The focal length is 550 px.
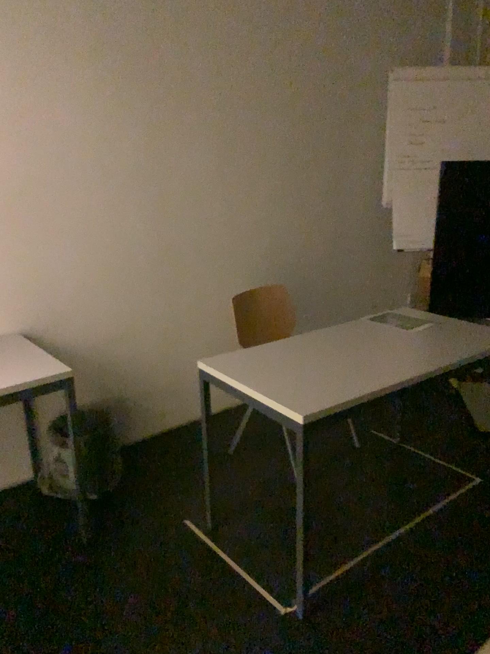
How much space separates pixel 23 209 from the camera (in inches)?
91.5

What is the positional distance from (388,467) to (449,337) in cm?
77

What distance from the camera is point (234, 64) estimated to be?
2855 millimetres

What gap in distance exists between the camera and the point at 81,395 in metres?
2.74

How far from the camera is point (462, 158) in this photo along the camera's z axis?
3.30 metres

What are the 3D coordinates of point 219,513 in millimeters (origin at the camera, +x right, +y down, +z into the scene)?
(-103, 816, 2305)

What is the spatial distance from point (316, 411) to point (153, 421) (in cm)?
158

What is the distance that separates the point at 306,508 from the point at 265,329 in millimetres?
905

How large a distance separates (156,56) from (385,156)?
5.20 ft

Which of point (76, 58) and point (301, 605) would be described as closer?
point (301, 605)

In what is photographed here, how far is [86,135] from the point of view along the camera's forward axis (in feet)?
8.02

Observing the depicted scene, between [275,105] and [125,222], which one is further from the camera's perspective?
[275,105]

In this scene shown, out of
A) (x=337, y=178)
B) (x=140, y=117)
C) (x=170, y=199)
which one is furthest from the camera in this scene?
(x=337, y=178)

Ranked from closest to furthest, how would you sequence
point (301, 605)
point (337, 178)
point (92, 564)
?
point (301, 605)
point (92, 564)
point (337, 178)

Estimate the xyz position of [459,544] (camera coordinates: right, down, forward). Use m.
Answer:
(0.82, 0.86, 2.09)

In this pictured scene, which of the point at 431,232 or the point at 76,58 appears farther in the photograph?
the point at 431,232

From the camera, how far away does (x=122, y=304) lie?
273 centimetres

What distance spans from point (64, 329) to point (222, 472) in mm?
1013

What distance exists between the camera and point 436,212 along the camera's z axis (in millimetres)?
3023

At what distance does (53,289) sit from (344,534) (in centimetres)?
164

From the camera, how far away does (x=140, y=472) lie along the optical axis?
262cm

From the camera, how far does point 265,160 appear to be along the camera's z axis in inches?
123

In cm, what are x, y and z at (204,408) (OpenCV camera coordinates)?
(-17, 37, 230)
